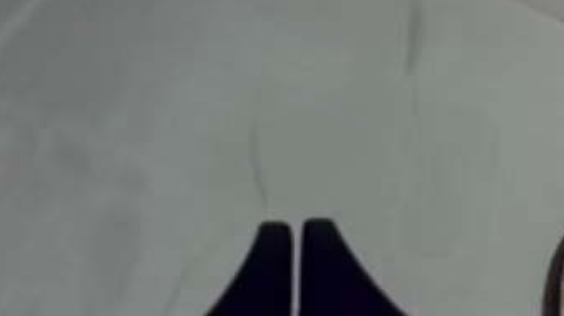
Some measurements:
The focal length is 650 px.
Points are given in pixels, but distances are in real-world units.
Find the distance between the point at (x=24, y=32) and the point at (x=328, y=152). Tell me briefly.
About 0.227 m apart.

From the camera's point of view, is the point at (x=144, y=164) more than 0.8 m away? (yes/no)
No

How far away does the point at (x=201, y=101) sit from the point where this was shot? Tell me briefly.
Roughly 0.422 m.

